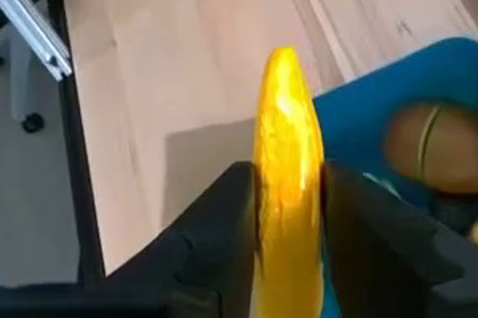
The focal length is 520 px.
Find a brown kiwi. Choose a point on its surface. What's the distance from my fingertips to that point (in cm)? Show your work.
Where the fingertips would meet: at (296, 182), depth ≈ 10.9 cm
Brown kiwi: at (446, 144), depth ≈ 25.5 cm
Forward = object depth - fingertip depth = 25.5 - 10.9 = 14.6 cm
Right of the fingertips ≈ 8.8 cm
Down from the fingertips ≈ 0.6 cm
Distance = sqrt(forward^2 + right^2 + down^2) = sqrt(14.6^2 + 8.8^2 + 0.6^2) = 17.1 cm
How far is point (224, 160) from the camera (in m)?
0.377
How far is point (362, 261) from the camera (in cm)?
7.9
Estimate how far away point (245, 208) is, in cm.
8.2
